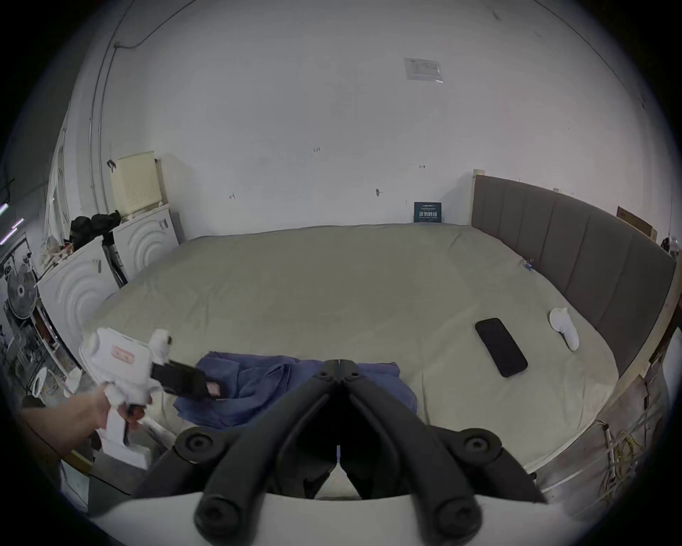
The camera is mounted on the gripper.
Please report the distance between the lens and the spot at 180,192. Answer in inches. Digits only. 48.3
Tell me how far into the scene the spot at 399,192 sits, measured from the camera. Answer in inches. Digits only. 44.3
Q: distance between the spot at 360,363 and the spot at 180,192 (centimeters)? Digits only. 181.5
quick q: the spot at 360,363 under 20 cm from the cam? No.
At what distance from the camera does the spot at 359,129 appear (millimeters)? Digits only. 969
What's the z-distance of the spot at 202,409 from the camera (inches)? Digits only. 8.7
